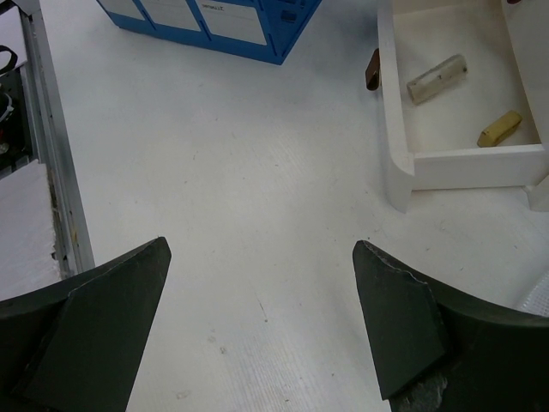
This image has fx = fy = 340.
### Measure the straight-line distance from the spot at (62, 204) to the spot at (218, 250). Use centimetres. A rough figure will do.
In the real scene, the spot at (62, 204) and the spot at (218, 250) are separated by 24 cm, point to point.

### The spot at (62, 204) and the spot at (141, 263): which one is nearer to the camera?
Between the spot at (62, 204) and the spot at (141, 263), the one closer to the camera is the spot at (141, 263).

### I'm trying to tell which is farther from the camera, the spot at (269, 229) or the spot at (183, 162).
Between the spot at (269, 229) and the spot at (183, 162), the one lying at greater depth is the spot at (183, 162).

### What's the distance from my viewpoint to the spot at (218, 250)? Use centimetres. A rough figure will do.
In this image, the depth of the spot at (218, 250) is roughly 35 cm.

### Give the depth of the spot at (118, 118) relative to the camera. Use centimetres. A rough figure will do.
Along the camera's viewing axis, the spot at (118, 118) is 46 cm out.

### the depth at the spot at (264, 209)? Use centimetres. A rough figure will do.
Seen from the camera, the spot at (264, 209) lies at a depth of 35 cm.

